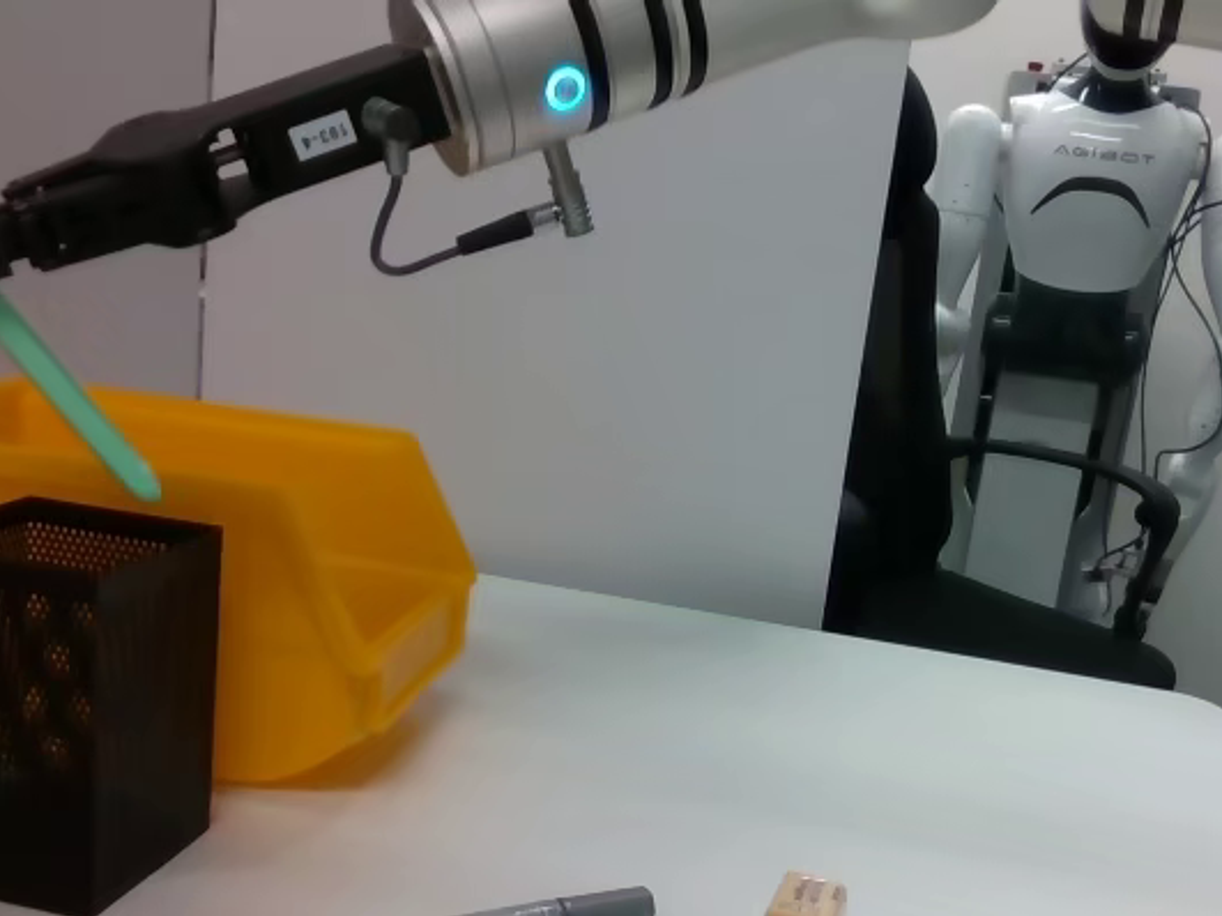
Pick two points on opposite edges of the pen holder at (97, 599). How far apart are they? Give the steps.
Physical span ~ 13.4 cm
Edges: (98, 509), (98, 912)
Span in pixels = 912 - 509 = 403 px
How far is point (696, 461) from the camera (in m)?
0.862
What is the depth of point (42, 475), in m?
0.490
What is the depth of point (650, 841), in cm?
52.6
